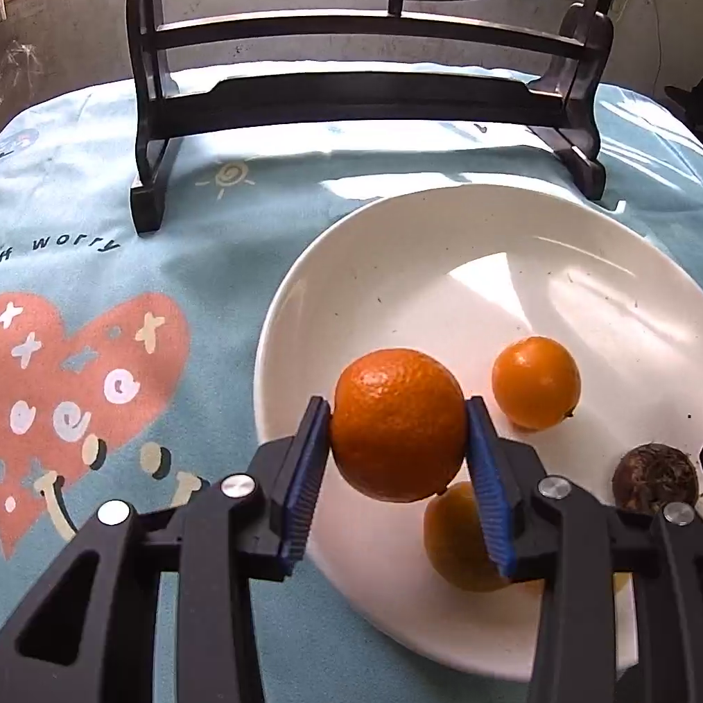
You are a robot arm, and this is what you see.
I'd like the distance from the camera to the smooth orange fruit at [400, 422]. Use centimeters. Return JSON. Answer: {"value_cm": 10.3}
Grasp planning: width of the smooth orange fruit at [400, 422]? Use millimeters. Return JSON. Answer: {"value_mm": 36}
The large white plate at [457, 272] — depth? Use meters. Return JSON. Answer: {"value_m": 0.236}
